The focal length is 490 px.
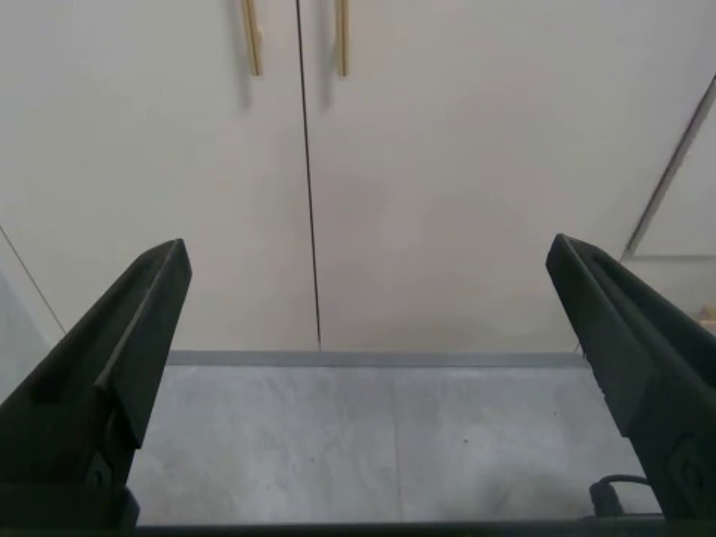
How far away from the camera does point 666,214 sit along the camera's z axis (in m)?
0.596

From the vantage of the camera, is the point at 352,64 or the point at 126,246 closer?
the point at 352,64

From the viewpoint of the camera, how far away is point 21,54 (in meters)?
0.454

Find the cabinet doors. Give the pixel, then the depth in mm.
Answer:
(458, 164), 544 mm

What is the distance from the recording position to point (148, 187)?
55.9 centimetres

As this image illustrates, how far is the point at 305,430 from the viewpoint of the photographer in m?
0.801

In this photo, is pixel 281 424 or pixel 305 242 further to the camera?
pixel 281 424

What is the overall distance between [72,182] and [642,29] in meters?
0.618

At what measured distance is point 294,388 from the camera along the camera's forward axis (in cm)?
85.7

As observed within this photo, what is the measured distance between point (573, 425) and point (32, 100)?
895mm

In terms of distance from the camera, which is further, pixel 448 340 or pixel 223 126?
pixel 448 340

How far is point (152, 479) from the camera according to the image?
0.731 metres

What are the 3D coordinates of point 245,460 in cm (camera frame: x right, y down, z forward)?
(-18.2, 30.8, 75.9)

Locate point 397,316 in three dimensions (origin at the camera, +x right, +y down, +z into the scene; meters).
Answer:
(0.057, 0.073, 0.723)

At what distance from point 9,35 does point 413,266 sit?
507mm

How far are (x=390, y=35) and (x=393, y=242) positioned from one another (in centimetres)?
25.2

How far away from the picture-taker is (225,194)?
567 millimetres

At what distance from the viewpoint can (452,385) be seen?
872 millimetres
